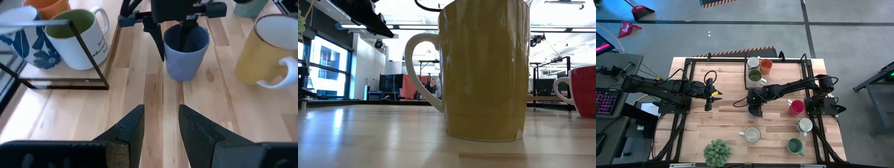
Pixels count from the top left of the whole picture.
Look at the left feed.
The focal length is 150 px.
What translation, sideways and vertical only, points the jaws at the blue-grey mug at (183, 59)? Report lengths in m.
=> Right 0.051 m, up 0.006 m
0.1 m forward along the gripper axis — would that still leave it short of the blue-grey mug at (183, 59)?
=> Yes
